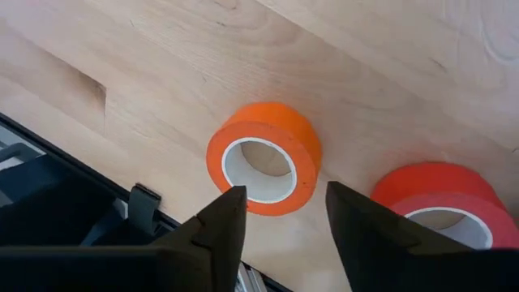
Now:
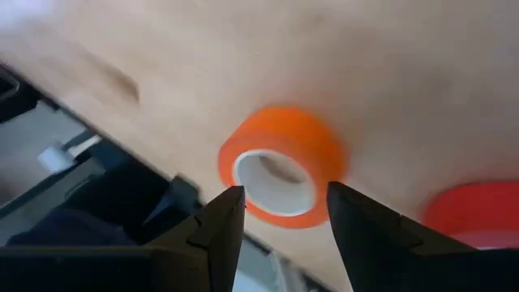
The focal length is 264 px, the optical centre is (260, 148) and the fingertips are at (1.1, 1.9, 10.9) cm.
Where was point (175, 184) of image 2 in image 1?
[132, 195]
